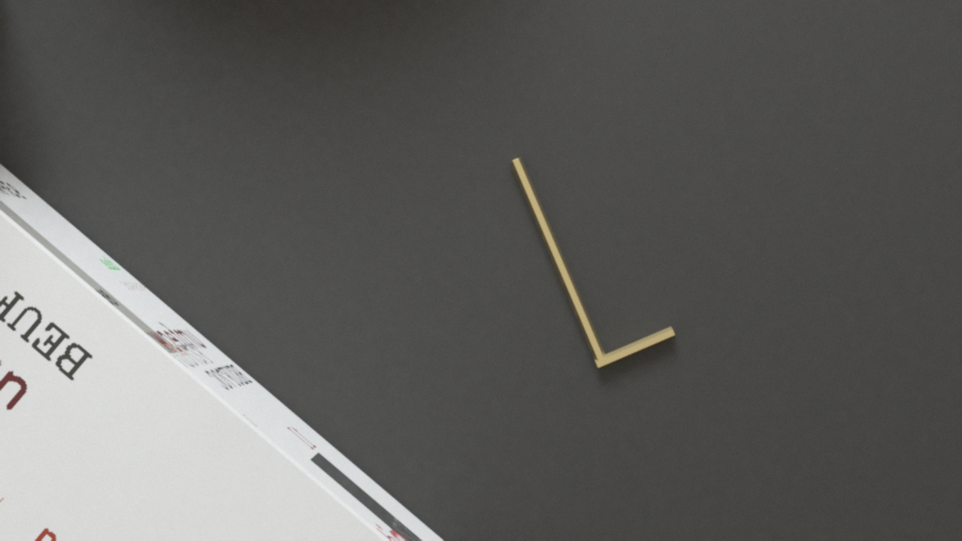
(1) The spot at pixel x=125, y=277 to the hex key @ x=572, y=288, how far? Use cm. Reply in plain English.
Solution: The spot at pixel x=125, y=277 and the hex key @ x=572, y=288 are 13.1 cm apart.
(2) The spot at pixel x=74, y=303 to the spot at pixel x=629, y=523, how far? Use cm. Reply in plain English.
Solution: The spot at pixel x=74, y=303 and the spot at pixel x=629, y=523 are 17.8 cm apart.
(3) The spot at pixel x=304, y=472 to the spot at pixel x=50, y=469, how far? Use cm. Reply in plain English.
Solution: The spot at pixel x=304, y=472 and the spot at pixel x=50, y=469 are 6.4 cm apart.
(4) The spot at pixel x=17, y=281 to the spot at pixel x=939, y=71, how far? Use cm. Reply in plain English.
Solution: The spot at pixel x=17, y=281 and the spot at pixel x=939, y=71 are 27.3 cm apart.
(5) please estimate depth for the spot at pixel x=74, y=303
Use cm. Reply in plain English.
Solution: The z-distance from the camera to the spot at pixel x=74, y=303 is 42.7 cm.
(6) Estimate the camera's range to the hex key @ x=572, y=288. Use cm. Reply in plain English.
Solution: From where the picture was taken, the hex key @ x=572, y=288 is about 49.9 cm away.
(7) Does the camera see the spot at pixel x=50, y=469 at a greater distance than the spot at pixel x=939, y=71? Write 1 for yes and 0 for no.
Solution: 0
